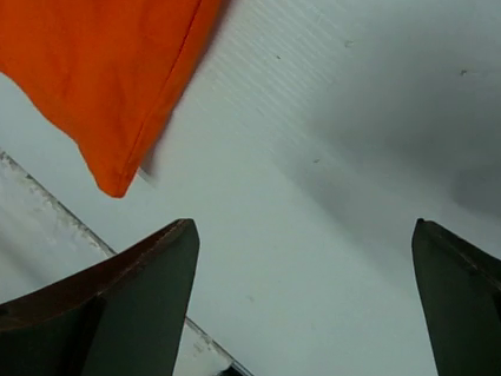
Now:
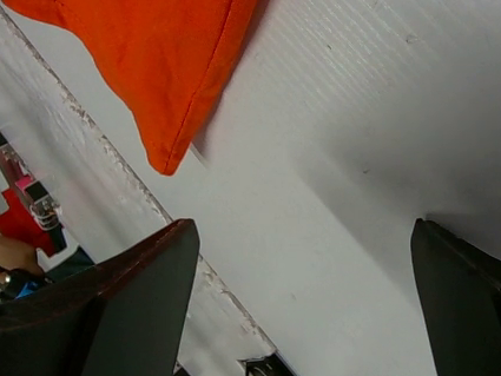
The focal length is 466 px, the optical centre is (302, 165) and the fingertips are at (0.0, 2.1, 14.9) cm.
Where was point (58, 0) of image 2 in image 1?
out of view
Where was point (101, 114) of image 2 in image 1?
[27, 153]
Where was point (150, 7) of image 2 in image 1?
[100, 39]
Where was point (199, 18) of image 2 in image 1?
[159, 41]
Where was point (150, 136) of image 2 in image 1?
[100, 161]
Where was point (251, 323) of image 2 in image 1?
[205, 340]
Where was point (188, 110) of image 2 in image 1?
[140, 130]
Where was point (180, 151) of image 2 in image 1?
[131, 172]
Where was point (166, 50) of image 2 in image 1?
[121, 75]
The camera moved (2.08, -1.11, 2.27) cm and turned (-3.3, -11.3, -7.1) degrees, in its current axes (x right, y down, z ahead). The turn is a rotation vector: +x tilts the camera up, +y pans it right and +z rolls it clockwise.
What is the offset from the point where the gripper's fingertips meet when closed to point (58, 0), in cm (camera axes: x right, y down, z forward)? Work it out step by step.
In image 1: out of view, so can't triangulate
Depth by eye ≈ 23.1 cm
Right of the camera ≈ -12.3 cm
Down from the camera ≈ -8.3 cm
Offset = (right, down, depth) - fingertips = (-12.3, -8.3, 23.1) - (0.0, 2.1, 14.9) = (-12.3, -10.4, 8.2) cm
Between the fingers? no
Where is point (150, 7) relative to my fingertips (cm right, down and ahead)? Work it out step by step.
In image 1: (100, 39)
Lens distortion: small
With the camera's turn undone = (100, 39) rotated by (3.3, 11.3, 7.1) degrees = (217, 0)
Shift in x = 217 - 150 = 67 px
Pixels from centre = 217 - 302 = -85 px
Depth = (focal length × move right - pixels from centre × move ahead) / shift = (466 × 2.08 - (-85) × 2.27) / 67 = (969.28 - (-192.95)) / 67 = 1162.23 / 67 = 17.3 cm
Right of the camera = (x - centre x) × depth / focal length = (150 - 302) × 17.3 / 466 = -5.6 cm
Down from the camera = (y - centre y) × depth / focal length = (7 - 165) × 17.3 / 466 = -5.9 cm
Offset = (right, down, depth) - fingertips = (-5.6, -5.9, 17.3) - (0.0, 2.1, 14.9) = (-5.6, -8.0, 2.4) cm
Between the fingers? no
